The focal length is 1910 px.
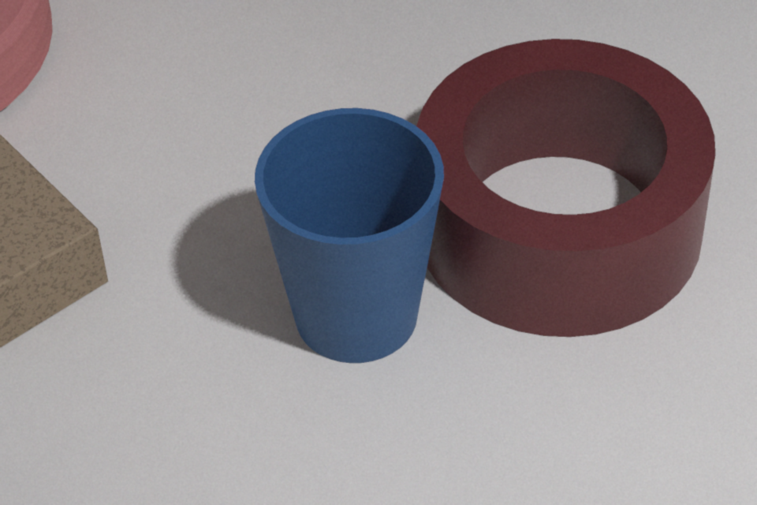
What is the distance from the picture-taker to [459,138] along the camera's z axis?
711mm

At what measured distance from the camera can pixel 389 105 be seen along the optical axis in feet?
2.60

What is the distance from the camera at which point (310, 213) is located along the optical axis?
0.70 metres

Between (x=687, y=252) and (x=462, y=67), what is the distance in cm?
11.3

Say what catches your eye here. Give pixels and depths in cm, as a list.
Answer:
- cup [352, 198]: 70.5 cm

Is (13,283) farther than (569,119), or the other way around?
(569,119)

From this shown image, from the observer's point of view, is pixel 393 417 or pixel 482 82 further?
pixel 482 82

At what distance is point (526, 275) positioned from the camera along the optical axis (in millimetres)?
686

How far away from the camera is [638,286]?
69.6 cm

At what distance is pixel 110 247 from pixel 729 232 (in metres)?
0.24

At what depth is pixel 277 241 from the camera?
0.66 meters

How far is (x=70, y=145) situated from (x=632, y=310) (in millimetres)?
242

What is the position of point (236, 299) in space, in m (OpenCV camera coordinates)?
(-0.054, 0.018, 0.724)

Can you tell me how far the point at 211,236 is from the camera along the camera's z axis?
0.75 m

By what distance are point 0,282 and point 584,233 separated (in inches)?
8.32

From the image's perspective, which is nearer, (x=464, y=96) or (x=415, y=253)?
(x=415, y=253)

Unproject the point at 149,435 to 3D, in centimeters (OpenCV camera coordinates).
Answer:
(-8.2, 6.6, 68.3)

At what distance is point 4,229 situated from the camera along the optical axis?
2.323 ft
